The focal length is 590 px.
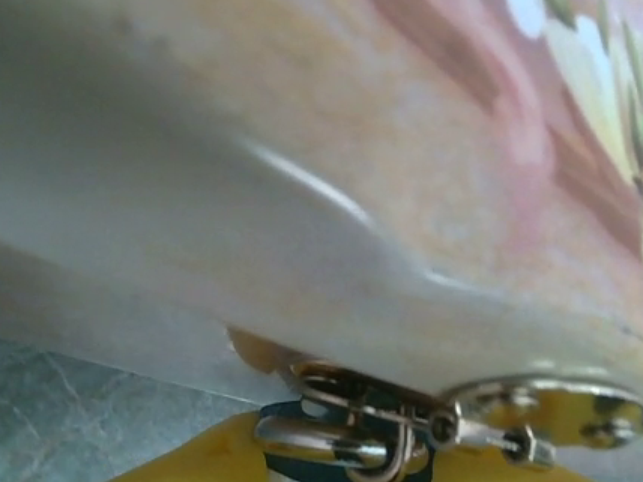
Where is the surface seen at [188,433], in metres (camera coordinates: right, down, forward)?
(-0.031, 0.045, 0.141)

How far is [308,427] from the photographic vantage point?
7.2cm

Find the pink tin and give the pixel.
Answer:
(472, 98)

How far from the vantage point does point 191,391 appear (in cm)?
14.2

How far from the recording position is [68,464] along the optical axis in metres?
0.12

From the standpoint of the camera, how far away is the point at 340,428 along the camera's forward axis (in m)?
0.07

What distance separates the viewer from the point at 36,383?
12.2cm

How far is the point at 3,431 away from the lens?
0.389 feet

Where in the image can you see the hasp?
(553, 409)

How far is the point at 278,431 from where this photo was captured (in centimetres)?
7.2

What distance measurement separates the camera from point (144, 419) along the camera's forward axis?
135 mm

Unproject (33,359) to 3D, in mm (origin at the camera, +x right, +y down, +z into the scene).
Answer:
(-59, 24, 122)

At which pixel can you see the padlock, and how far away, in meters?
[326,475], 0.079 meters
